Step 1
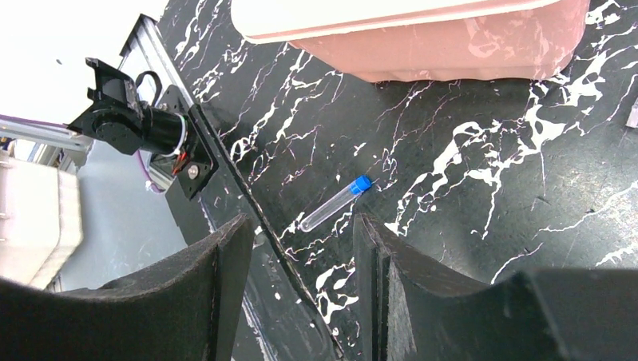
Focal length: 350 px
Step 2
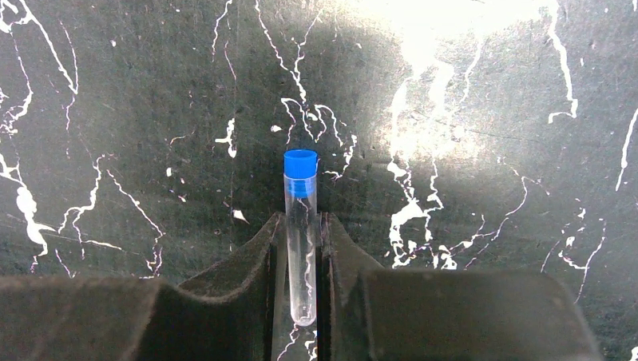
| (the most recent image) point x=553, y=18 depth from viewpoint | 118 mm |
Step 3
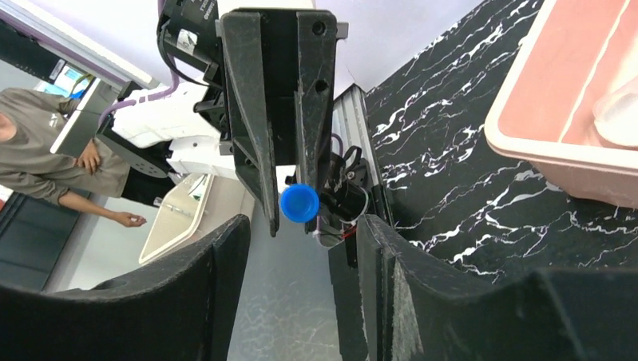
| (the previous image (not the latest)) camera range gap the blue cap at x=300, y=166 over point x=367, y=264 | 45 mm |
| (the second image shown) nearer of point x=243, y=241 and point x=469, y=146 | Point x=469, y=146 |
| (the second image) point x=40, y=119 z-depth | 141 mm |
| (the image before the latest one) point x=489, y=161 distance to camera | 138 mm |
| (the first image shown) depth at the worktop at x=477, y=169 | 262 mm |
